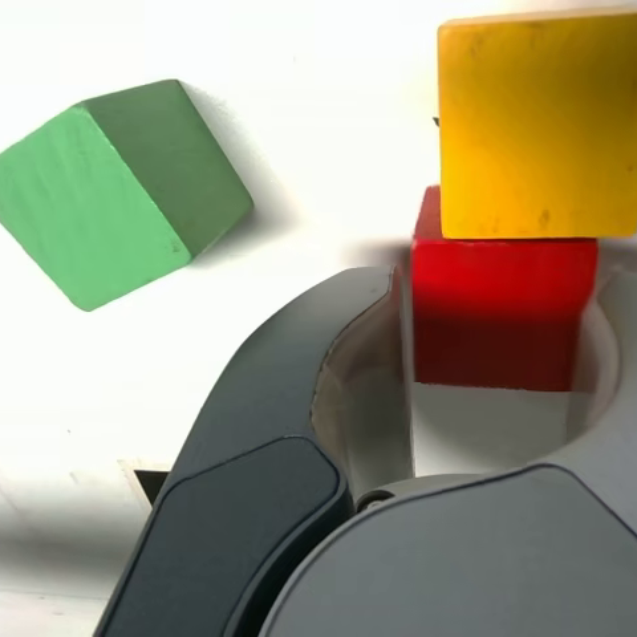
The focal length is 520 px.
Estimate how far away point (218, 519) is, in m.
0.07
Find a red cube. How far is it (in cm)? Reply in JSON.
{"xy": [503, 312], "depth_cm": 11.3}
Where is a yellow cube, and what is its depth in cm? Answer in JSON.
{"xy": [552, 126], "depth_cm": 9.6}
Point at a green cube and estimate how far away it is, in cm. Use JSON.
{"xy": [106, 193], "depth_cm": 11.4}
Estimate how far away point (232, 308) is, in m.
0.18
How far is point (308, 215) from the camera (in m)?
0.15
